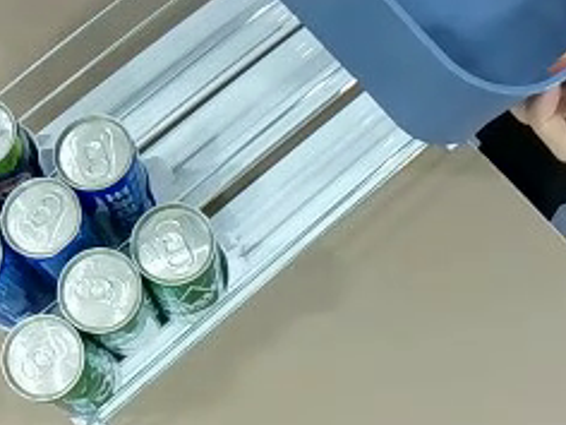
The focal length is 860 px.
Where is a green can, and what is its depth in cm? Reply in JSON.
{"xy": [176, 248], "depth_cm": 51.6}
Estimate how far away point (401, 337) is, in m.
0.64
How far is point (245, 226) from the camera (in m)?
0.66
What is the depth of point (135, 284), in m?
0.51
